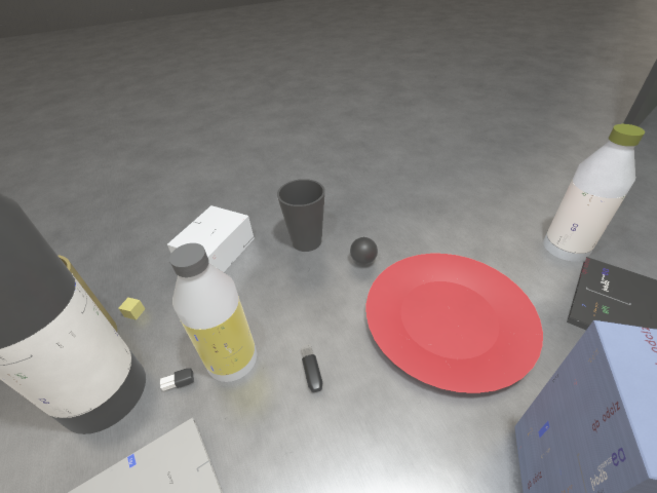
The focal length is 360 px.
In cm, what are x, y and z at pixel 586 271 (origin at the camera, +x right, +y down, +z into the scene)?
(34.5, 3.4, 48.6)

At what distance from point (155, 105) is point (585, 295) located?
109.9 centimetres

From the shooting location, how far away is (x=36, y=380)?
0.982 feet

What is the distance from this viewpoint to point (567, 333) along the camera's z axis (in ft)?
1.41

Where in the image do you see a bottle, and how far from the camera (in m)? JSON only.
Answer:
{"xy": [594, 195], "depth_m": 0.446}

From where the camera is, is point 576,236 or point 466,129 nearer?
point 576,236

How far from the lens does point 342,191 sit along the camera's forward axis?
0.67 m

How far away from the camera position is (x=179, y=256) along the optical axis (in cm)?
31.2

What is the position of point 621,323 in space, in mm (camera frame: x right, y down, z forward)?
(343, 90, 426)

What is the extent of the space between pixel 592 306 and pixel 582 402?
0.850ft

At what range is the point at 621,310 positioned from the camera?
438 mm

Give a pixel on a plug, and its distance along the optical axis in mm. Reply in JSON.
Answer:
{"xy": [311, 369], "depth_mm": 400}

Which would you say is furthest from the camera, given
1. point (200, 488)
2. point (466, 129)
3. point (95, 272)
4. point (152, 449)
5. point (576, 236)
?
point (466, 129)

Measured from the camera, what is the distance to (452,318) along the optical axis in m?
0.45

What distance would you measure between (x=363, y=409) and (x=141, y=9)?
236.5 centimetres

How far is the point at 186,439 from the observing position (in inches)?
13.91

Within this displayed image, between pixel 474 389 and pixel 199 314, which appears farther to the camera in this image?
pixel 474 389

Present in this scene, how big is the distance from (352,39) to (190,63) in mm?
633

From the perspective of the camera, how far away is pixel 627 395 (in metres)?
0.20

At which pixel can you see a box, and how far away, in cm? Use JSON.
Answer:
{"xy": [218, 235], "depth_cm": 51.9}
